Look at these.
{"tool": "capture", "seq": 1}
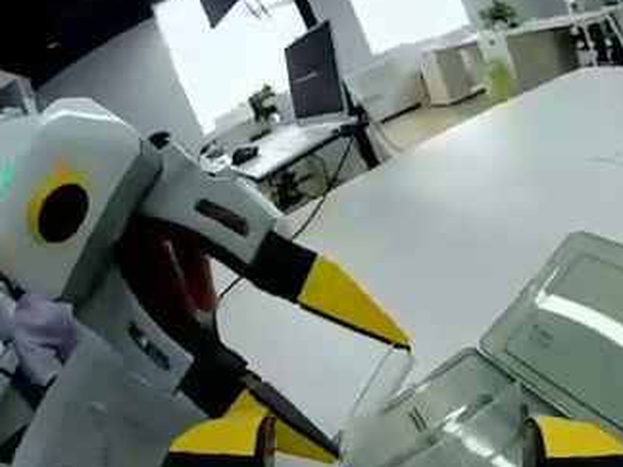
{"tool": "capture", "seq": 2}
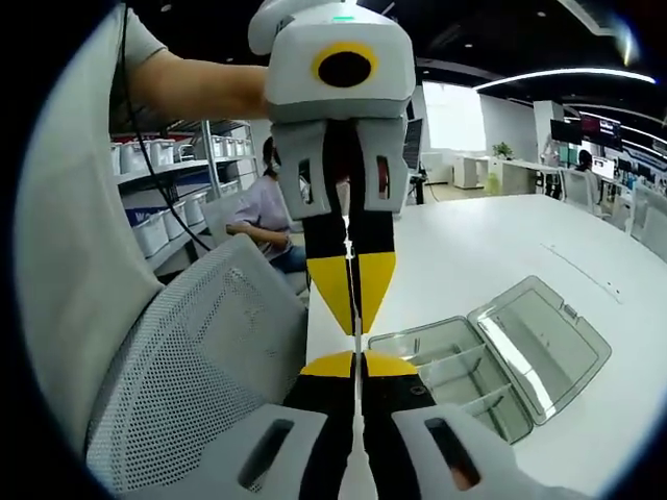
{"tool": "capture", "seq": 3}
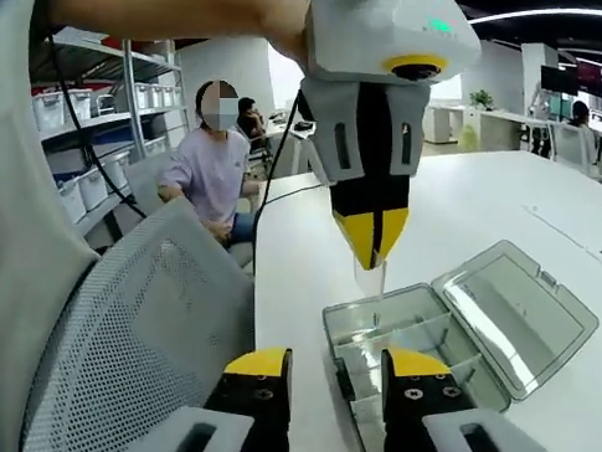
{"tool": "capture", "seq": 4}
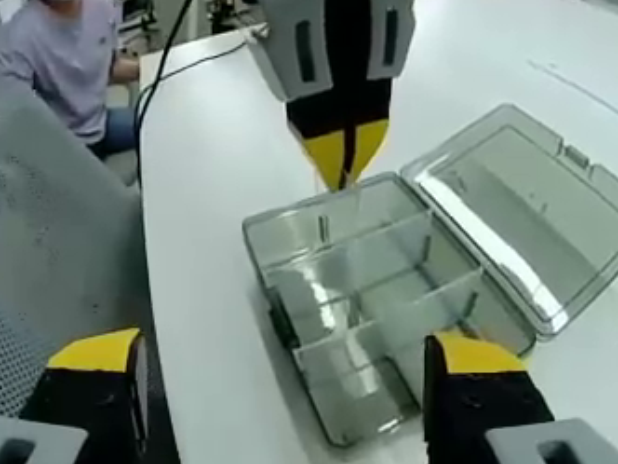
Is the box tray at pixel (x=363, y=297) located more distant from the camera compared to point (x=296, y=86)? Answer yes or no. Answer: Yes
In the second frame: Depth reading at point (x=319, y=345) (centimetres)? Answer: Approx. 28 centimetres
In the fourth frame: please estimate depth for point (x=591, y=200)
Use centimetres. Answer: Approx. 22 centimetres
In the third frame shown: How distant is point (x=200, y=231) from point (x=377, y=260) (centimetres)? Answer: Approx. 25 centimetres
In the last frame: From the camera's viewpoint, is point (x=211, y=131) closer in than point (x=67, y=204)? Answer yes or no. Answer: No
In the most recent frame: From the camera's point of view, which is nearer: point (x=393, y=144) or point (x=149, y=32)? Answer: Point (x=393, y=144)
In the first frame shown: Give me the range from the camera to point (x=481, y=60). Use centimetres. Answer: Approx. 387 centimetres
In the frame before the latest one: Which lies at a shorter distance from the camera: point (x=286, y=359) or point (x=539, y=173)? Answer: Point (x=286, y=359)
